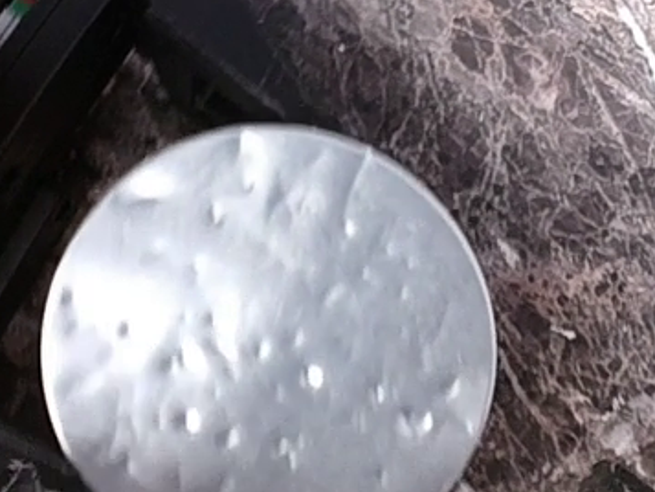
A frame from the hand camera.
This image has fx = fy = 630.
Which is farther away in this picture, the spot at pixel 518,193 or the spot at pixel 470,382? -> spot at pixel 518,193
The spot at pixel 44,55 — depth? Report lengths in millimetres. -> 111
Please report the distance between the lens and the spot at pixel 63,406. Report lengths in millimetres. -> 103
